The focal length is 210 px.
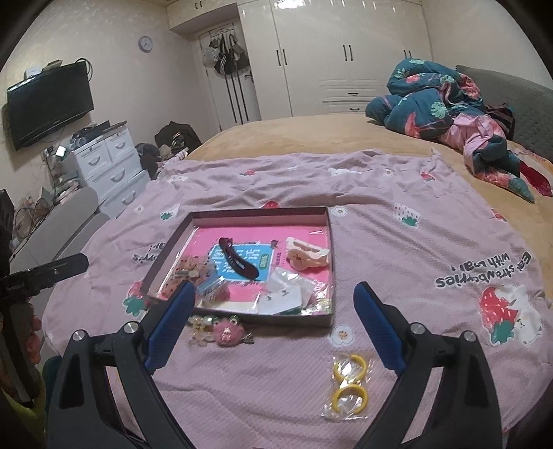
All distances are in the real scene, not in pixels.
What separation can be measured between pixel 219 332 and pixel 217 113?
356.2cm

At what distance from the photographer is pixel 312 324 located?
0.809 ft

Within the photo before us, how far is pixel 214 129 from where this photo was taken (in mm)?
3218

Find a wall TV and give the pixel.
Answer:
(48, 104)

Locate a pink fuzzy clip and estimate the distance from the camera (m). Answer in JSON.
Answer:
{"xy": [226, 331], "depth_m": 0.237}

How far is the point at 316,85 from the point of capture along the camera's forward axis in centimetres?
211.6

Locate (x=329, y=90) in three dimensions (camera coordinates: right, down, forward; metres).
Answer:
(0.668, -1.662, 2.133)

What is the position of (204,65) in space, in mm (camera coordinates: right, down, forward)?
(-1102, -2565, 2503)

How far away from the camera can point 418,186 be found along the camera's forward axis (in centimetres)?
44.0

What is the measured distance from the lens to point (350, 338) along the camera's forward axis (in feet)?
0.746

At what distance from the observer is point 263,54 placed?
194.4cm

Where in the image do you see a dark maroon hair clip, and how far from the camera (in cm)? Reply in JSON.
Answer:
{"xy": [238, 263], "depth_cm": 34.9}

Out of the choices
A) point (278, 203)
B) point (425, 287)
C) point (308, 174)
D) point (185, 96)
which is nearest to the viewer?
point (425, 287)

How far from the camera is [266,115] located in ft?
8.124

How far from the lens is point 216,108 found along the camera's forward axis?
118.09 inches

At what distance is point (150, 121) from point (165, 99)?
43.9 centimetres

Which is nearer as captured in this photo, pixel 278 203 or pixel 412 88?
pixel 278 203

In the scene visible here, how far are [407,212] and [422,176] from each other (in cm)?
21.7

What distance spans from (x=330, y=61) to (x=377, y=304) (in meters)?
2.769

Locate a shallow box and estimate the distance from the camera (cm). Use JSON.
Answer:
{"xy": [260, 213], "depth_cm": 43.5}

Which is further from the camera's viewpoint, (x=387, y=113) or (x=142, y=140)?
(x=142, y=140)
